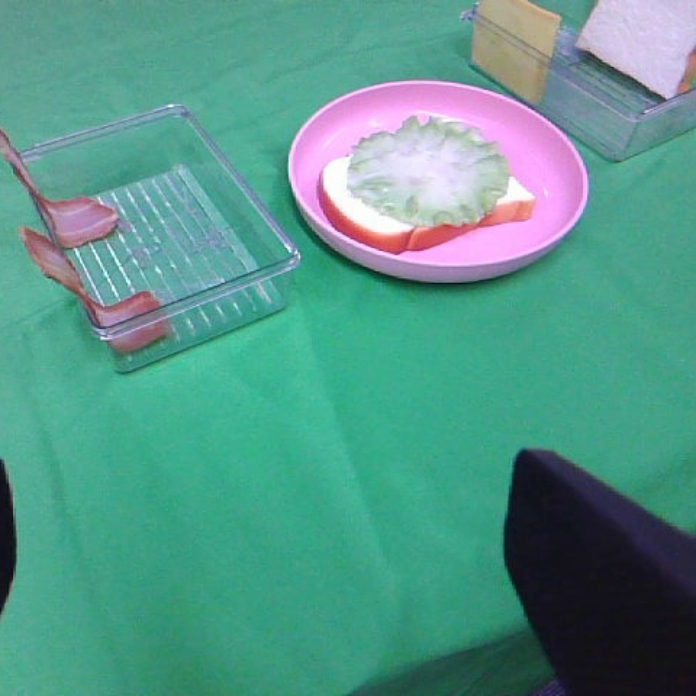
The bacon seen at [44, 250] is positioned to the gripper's left.
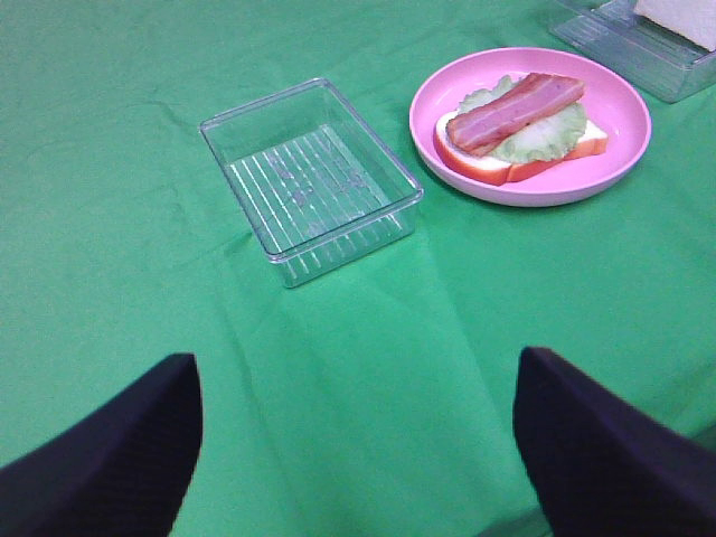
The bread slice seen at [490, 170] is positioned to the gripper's right.
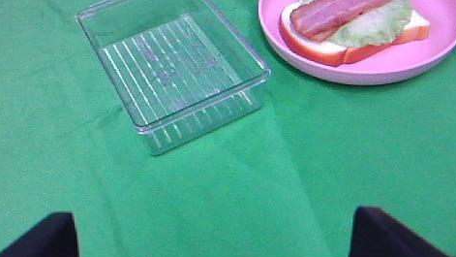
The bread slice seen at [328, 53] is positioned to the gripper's right.
